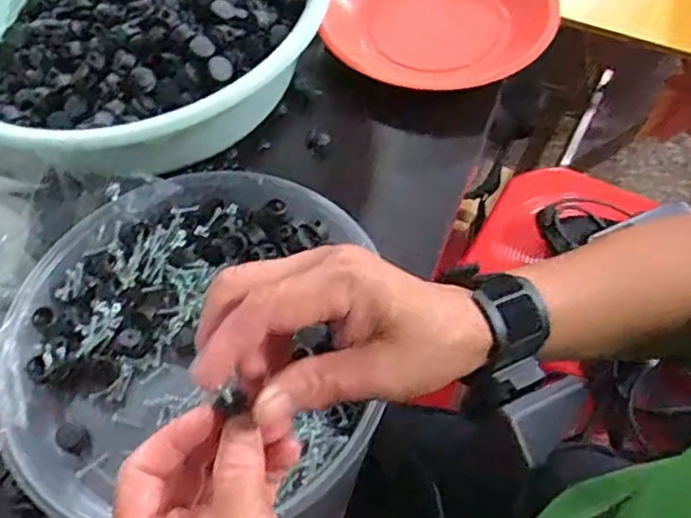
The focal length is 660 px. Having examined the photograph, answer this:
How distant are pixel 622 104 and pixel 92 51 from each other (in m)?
1.34

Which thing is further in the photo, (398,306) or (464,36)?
(464,36)

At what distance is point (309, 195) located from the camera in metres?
0.44

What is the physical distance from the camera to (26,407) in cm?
39.3

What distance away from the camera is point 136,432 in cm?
39.8

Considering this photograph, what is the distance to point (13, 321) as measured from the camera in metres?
0.41

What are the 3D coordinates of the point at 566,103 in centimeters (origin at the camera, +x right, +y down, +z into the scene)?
(50.8, -35.8, 152.6)

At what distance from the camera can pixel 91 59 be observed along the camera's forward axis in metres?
0.46

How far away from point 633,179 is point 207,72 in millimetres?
1330

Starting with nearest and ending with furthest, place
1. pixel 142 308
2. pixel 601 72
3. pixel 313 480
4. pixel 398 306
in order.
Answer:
pixel 398 306
pixel 313 480
pixel 142 308
pixel 601 72

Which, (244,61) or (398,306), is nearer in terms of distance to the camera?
(398,306)

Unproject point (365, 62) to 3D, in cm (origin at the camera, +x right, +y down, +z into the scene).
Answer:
(1.6, -15.6, 52.3)

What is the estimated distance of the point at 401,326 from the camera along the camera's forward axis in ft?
0.91

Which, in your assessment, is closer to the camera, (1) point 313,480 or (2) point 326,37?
(1) point 313,480

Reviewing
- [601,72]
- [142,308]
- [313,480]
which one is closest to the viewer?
[313,480]

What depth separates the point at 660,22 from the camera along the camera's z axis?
3.369ft

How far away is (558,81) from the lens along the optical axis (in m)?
1.49

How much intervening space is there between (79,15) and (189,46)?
11.1 cm

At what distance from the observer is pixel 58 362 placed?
1.322 ft

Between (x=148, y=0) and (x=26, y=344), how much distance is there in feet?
0.82

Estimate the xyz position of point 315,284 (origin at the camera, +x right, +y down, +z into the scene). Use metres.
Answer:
(-0.012, 0.010, 0.272)

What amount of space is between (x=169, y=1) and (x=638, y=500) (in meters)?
0.41

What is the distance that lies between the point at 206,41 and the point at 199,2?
3.4 cm
